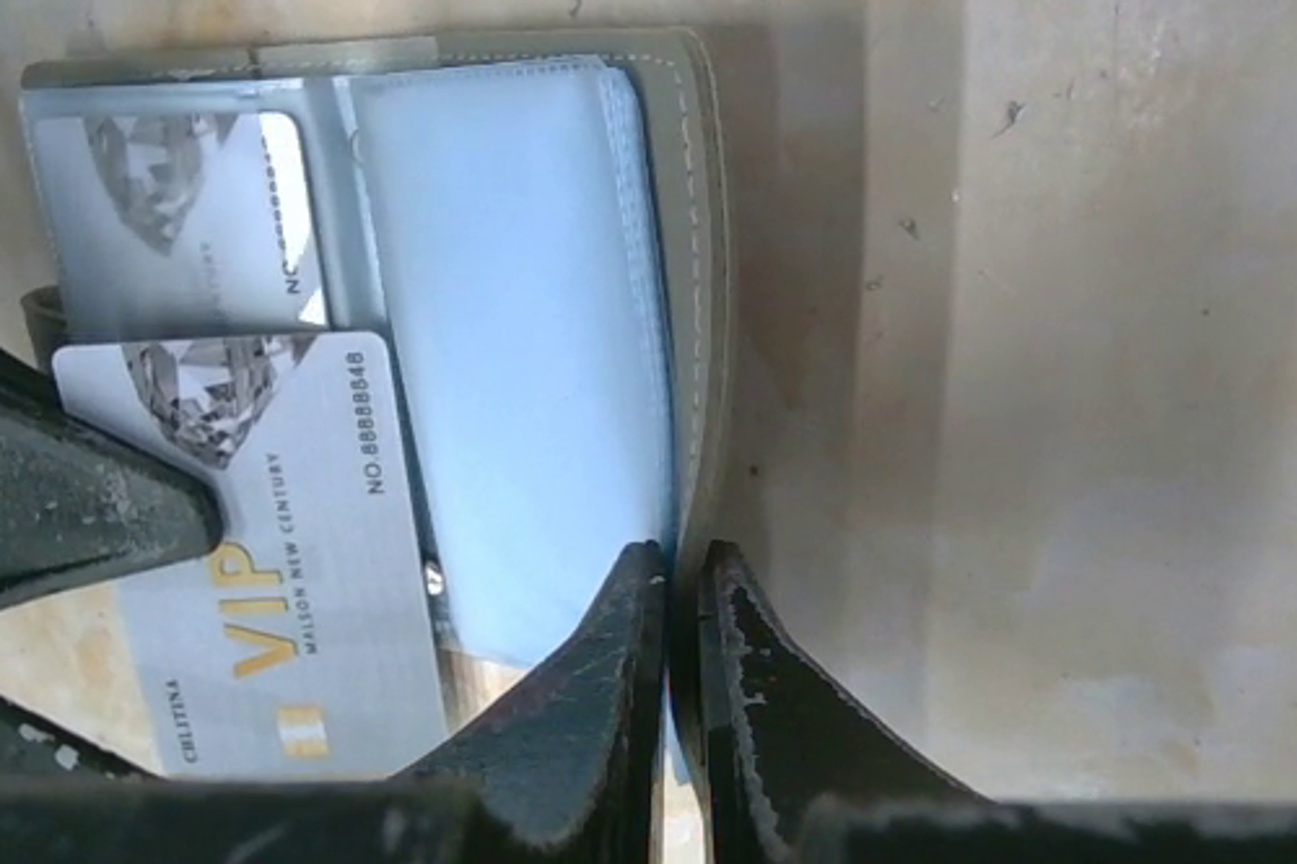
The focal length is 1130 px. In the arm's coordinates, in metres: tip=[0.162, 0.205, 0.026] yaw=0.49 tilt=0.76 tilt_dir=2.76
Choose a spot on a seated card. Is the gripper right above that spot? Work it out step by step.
Seated card: pixel (162, 203)
Going straight down, the gripper lands at: (746, 523)
Error right in the picture ≈ -0.097 m
Error up in the picture ≈ 0.041 m
Picture right, in the arm's axes = (cos(yaw), sin(yaw)) = (cos(0.49), sin(0.49)) = (0.882, 0.471)
Picture up, in the arm's axes = (-sin(yaw), cos(yaw)) = (-0.471, 0.882)
Move = error right × picture right + error up × picture up = -0.097 × (0.882, 0.471) + 0.041 × (-0.471, 0.882) = (-0.105, -0.010) m
Goal = tip + move = (0.162, 0.205) + (-0.105, -0.010) = (0.057, 0.195) m
Length of the move = √((-0.105)² + (-0.010)²) = 0.105 m
Lined up (within 0.02 m)? 0.105 ≥ 0.02, so no
